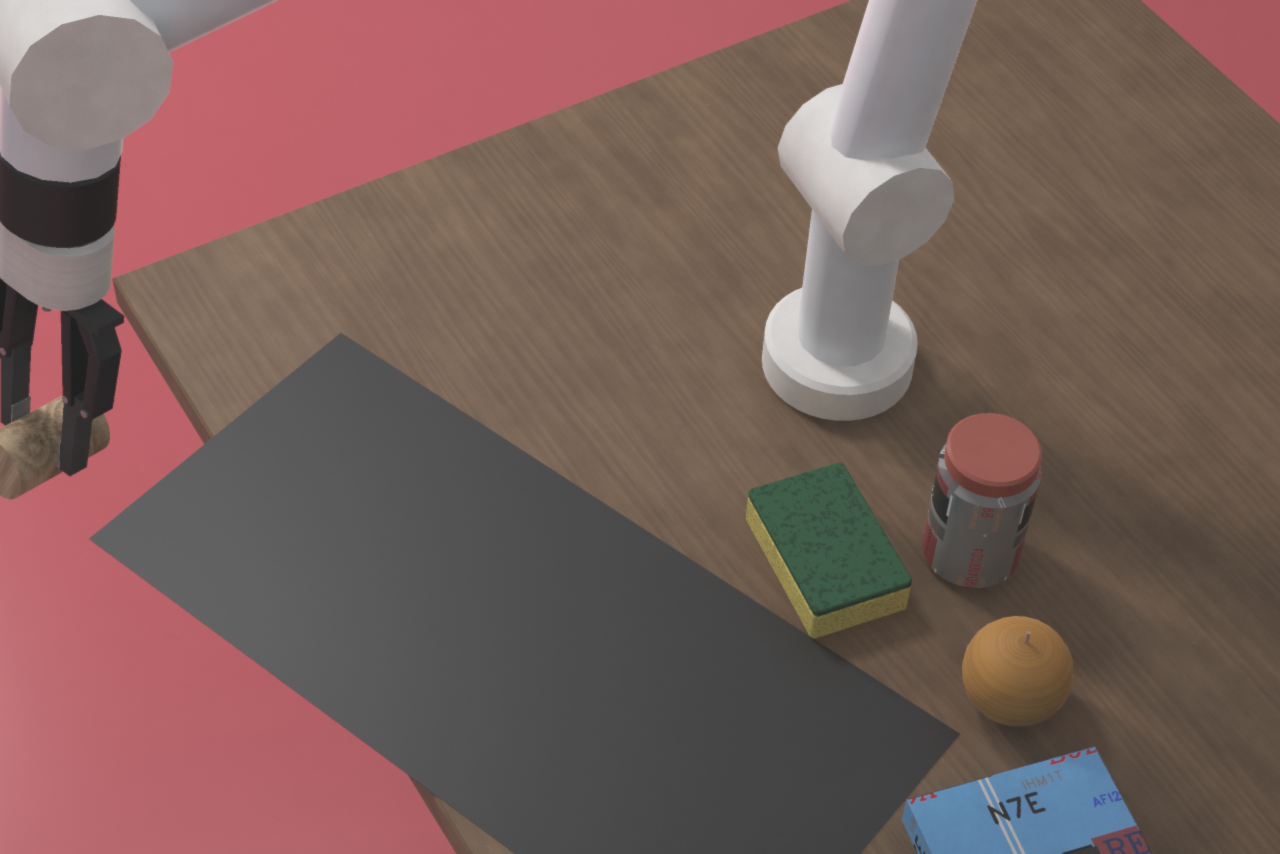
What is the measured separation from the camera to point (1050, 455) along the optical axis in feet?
5.060

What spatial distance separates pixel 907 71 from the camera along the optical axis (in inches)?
53.24

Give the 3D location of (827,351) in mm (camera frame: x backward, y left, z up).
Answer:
(-1535, -127, 51)

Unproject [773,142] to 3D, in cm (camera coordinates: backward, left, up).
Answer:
(-173.5, -10.2, 21.8)

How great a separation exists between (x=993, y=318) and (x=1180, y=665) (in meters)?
0.310

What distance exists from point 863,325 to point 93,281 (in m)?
0.542

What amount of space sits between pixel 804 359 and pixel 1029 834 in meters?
0.378

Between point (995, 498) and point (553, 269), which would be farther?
point (553, 269)

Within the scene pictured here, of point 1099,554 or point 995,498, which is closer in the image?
point 995,498

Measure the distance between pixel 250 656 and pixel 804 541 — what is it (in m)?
0.357

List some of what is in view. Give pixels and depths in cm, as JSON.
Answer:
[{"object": "sponge", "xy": [828, 550], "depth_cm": 144.4}, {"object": "cylinder", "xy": [39, 448], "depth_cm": 126.9}]

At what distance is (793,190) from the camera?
5.584 feet

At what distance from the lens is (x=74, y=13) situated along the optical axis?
3.484 ft

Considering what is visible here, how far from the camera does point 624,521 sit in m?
1.493

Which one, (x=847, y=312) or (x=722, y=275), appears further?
(x=722, y=275)

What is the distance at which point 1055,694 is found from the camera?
1.363m

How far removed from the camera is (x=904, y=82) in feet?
4.456

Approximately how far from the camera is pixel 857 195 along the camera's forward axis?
1396 millimetres
